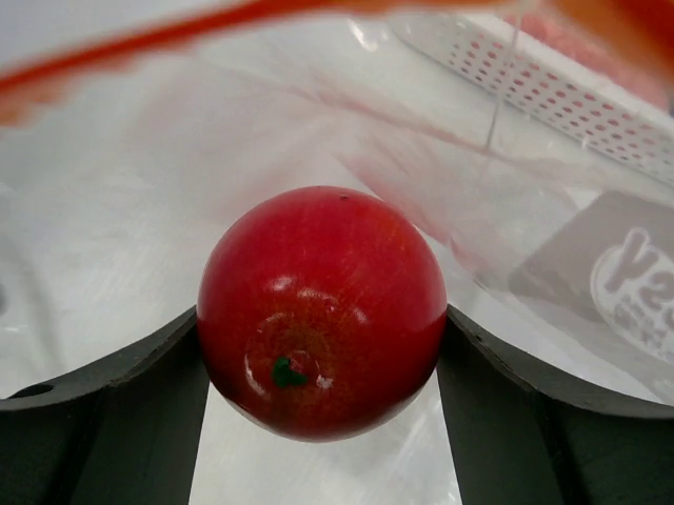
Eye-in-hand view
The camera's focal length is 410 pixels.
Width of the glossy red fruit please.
6.9 cm
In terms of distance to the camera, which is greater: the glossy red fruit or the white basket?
the white basket
